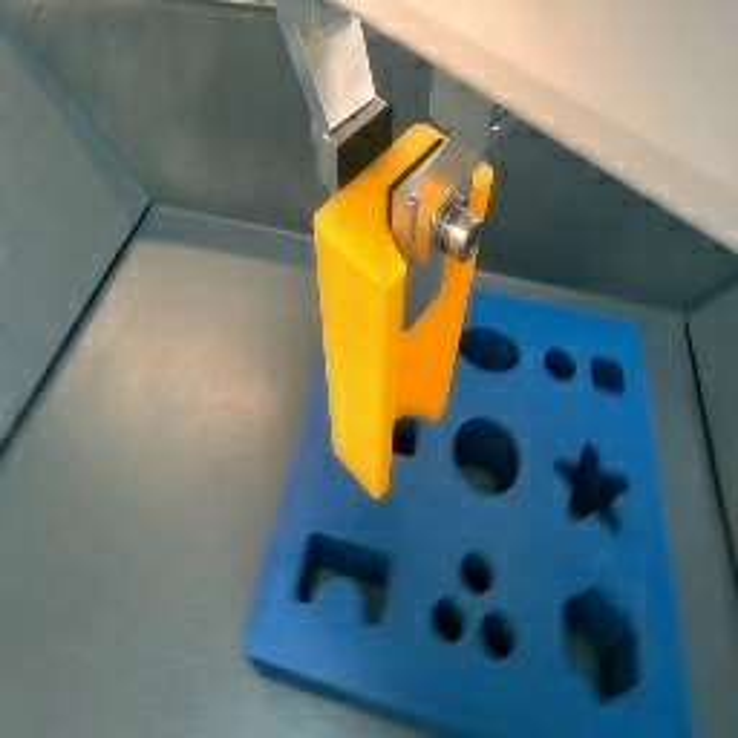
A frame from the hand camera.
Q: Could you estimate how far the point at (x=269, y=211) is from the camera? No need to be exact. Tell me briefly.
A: Depth: 0.46 m.
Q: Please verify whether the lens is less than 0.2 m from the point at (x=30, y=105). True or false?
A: false
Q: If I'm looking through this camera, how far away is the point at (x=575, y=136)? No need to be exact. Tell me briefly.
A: I'd say 0.07 m.
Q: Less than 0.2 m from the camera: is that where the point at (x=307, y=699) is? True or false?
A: false
